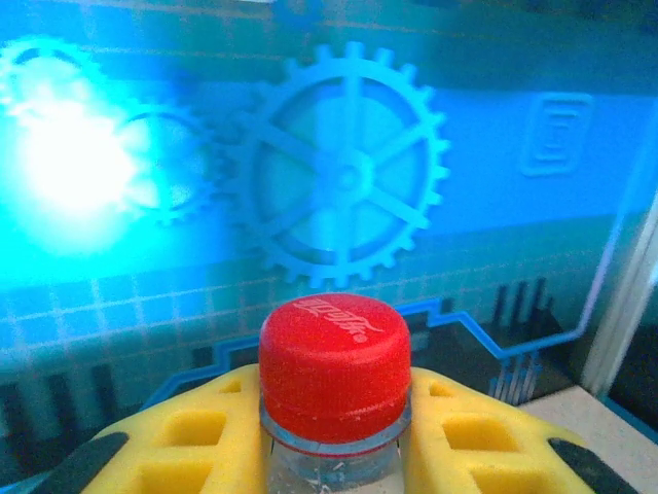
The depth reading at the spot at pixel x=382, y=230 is 21in.
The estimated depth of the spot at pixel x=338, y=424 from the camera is 3in.
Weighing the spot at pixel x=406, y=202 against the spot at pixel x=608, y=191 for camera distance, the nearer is the spot at pixel x=406, y=202.
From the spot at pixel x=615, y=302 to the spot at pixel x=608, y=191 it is 10in.
